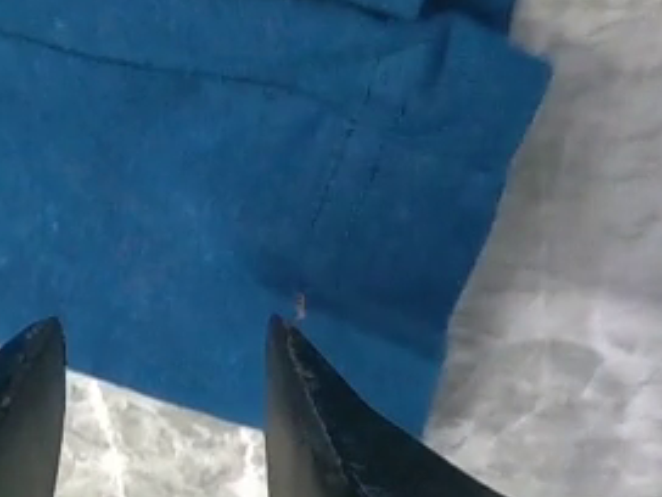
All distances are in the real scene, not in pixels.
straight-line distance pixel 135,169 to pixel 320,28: 4.7 centimeters
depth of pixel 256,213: 17.0 centimeters
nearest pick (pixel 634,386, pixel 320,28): pixel 320,28
